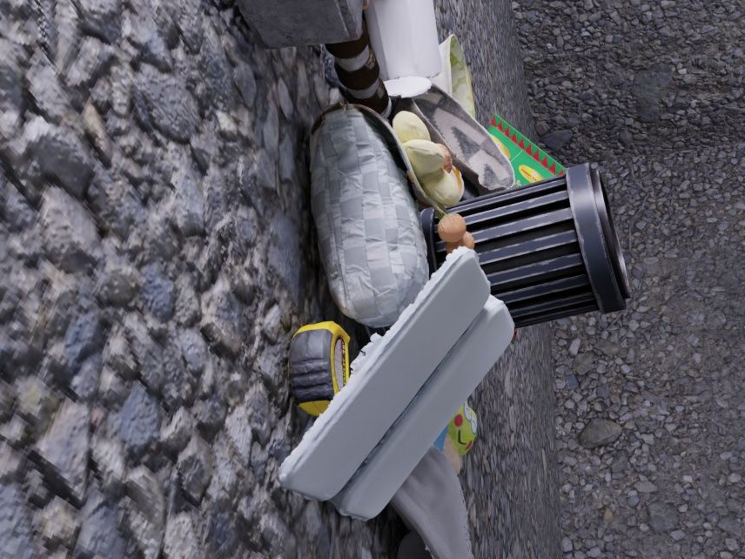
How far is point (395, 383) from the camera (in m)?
0.587
